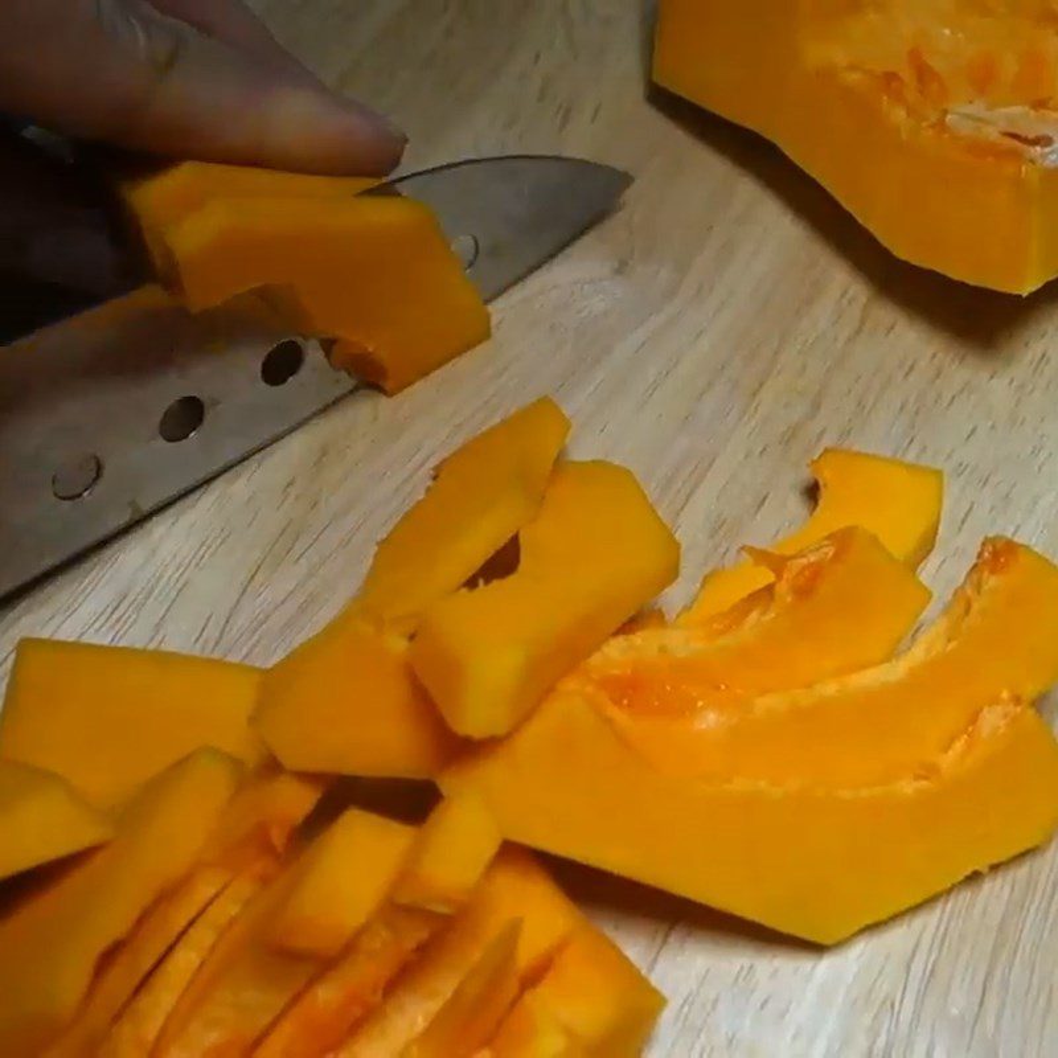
> Report the longest visible dimension of the diced pumpkin cube @ (340,278).
about 2.2 inches
> Wider than 2 inches? I mean the diced pumpkin cube @ (340,278). Write 1 for yes and 0 for no.
0
> Kindly provide the distance between the pumpkin chunk @ (767,634) and the orange pumpkin flesh @ (840,507).
about 1.4 inches
> how wide would u say the pumpkin chunk @ (767,634) is
about 0.8 inches
> Give your best guess for how wide the orange pumpkin flesh @ (840,507) is.
about 0.9 inches
> Camera-to-pumpkin chunk @ (767,634) range?
about 14.0 inches
